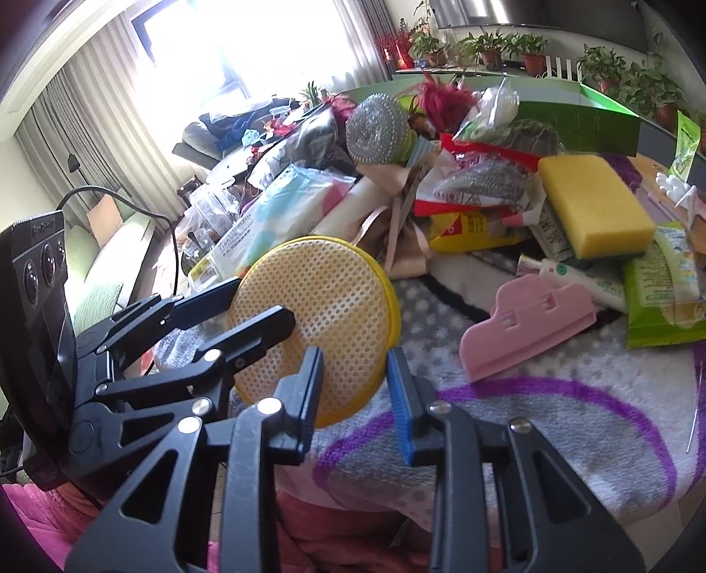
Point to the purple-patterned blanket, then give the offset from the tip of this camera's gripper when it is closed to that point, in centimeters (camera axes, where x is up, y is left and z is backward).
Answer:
(551,418), offset (-3.5, -10.5, 2.4)

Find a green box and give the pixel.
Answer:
(573, 118)

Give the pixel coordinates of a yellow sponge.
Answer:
(591, 206)

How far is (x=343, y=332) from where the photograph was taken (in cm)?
12.9

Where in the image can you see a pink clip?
[524,331]

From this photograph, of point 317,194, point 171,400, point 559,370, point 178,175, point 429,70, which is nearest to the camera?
point 171,400

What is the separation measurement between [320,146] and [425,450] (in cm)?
29.6

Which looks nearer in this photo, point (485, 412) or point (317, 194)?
point (485, 412)

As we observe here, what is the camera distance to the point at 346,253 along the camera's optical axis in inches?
5.66

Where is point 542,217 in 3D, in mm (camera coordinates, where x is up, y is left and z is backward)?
(56, -152, -176)

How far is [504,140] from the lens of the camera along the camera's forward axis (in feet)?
0.59

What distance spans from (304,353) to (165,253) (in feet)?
7.61

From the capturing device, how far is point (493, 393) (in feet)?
0.42

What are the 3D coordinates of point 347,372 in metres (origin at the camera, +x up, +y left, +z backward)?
(-0.040, 0.004, -0.122)

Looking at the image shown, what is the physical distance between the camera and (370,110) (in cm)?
21.7

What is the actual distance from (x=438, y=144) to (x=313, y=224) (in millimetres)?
141

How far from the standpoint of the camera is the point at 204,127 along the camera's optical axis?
1.36m

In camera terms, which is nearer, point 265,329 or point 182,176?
point 265,329

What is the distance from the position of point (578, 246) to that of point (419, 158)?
153 mm

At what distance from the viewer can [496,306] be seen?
5.53 inches

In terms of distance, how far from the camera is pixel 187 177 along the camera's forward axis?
208.1 centimetres

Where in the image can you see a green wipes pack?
(662,303)
